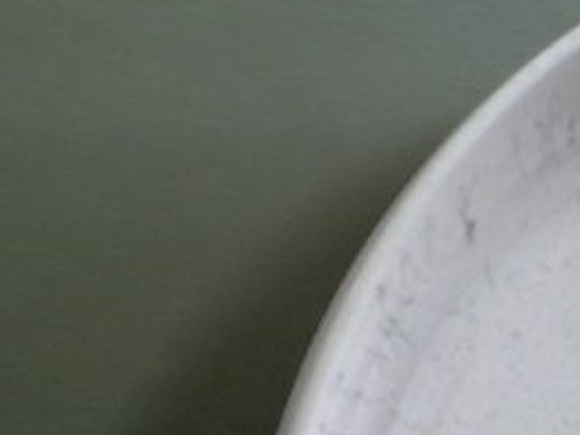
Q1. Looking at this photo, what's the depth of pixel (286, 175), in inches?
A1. I'd estimate 7.0 in.

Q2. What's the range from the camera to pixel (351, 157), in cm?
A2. About 18.1 cm from the camera.

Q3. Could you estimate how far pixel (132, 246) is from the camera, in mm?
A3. It's roughly 169 mm from the lens.

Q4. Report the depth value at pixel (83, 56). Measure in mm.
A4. 164 mm.

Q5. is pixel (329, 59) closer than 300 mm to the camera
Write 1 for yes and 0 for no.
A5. 1

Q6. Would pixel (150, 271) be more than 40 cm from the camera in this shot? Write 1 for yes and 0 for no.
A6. 0

